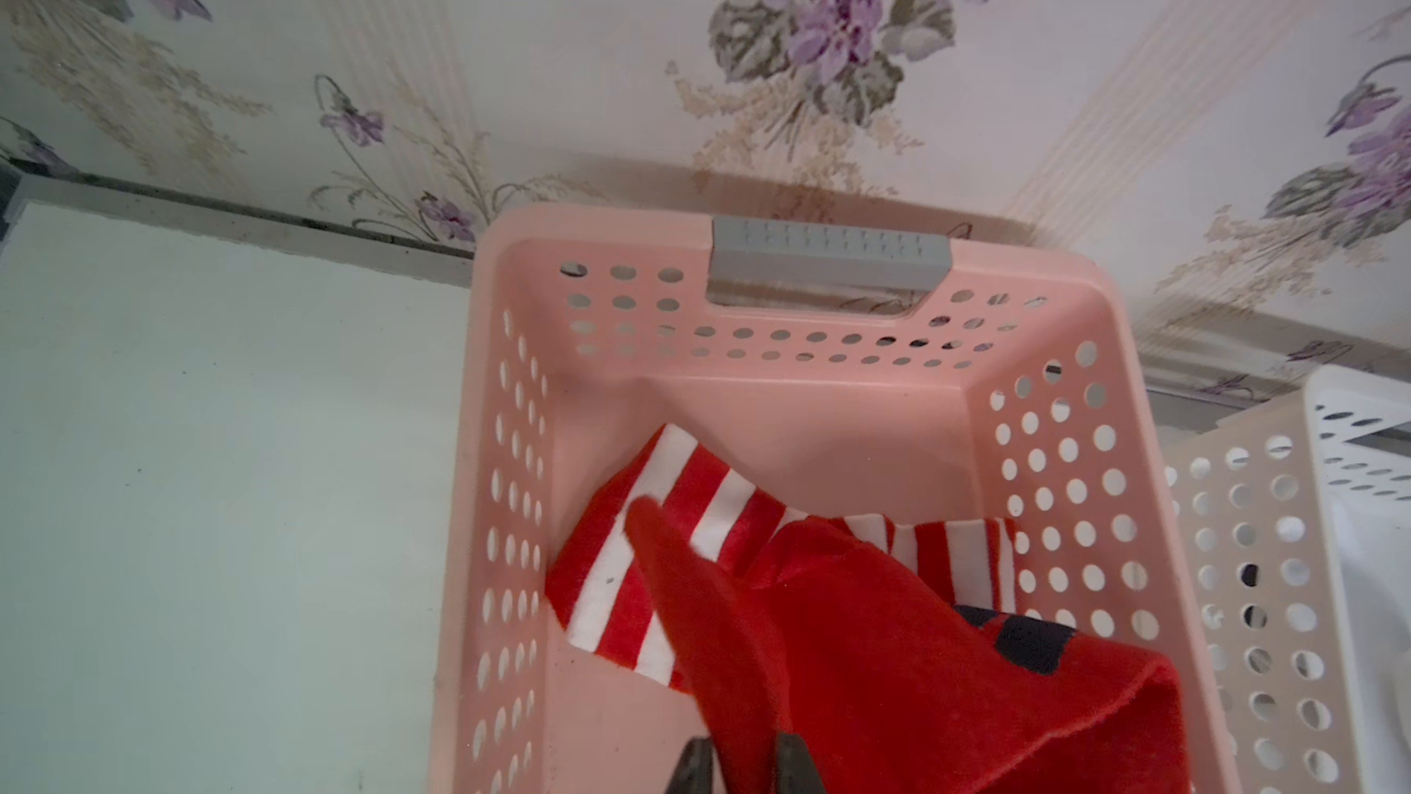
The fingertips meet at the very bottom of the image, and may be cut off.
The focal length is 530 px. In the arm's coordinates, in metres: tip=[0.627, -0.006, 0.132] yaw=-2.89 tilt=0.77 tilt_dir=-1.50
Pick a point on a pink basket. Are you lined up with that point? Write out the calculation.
Pink basket: at (491, 487)
Going straight down, the gripper lands at: (748, 763)
Gap right in the picture: about -0.061 m
Gap up in the picture: about 0.055 m
Picture right, in the arm's axes = (cos(yaw), sin(yaw)) = (cos(-2.89), sin(-2.89)) = (-0.969, -0.249)
Picture up, in the arm's axes = (-sin(yaw), cos(yaw)) = (0.249, -0.969)
Move = gap right * picture right + gap up * picture up = -0.061 * (-0.969, -0.249) + 0.055 * (0.249, -0.969) = (0.073, -0.038) m
New position = tip + move = (0.627, -0.006) + (0.073, -0.038) = (0.700, -0.044) m
Distance to move = sqrt(0.073^2 + (-0.038)^2) = 0.082 m
Lined up (within 0.02 m)? 0.082 >= 0.02, so no
